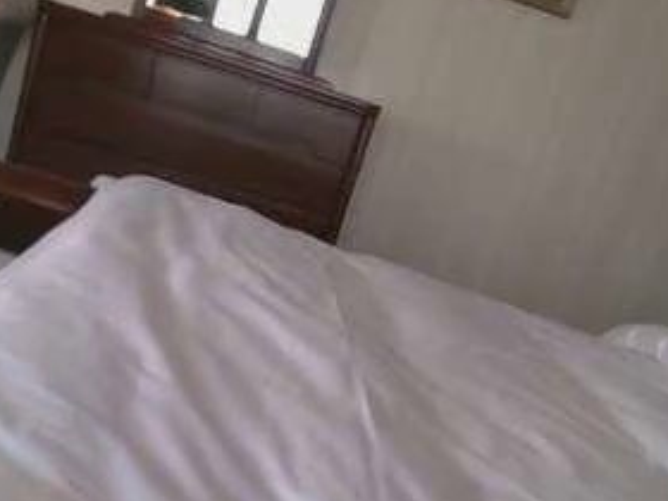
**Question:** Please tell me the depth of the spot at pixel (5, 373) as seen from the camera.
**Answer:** about 26.9 inches

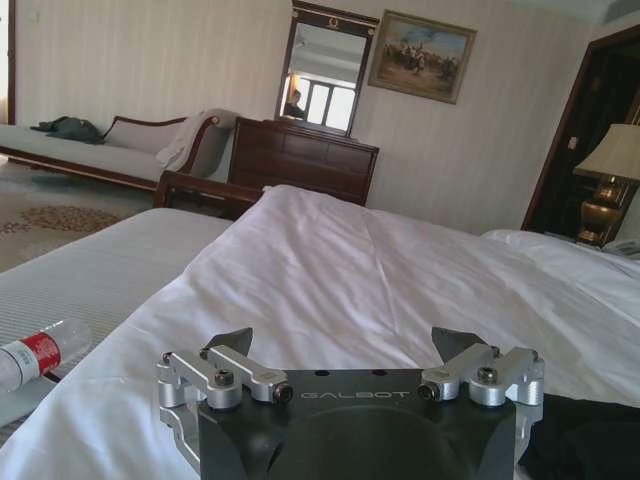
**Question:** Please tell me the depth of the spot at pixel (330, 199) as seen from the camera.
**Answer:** about 64.9 inches

